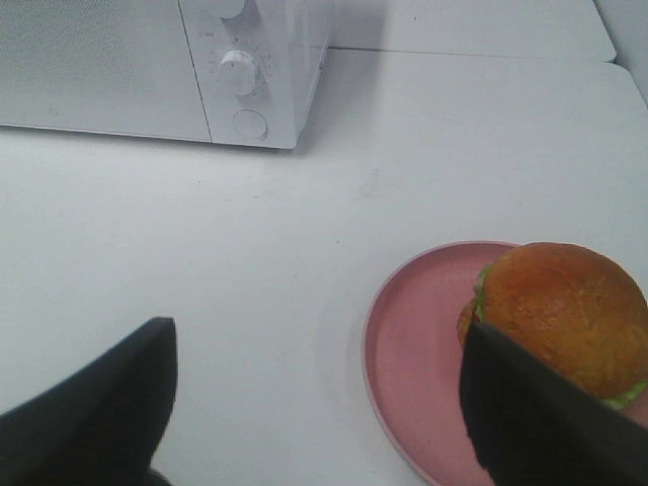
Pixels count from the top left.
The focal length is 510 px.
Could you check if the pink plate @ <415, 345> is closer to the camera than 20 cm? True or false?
False.
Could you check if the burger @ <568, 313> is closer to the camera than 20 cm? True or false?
False.
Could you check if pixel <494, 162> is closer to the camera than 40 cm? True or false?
False.
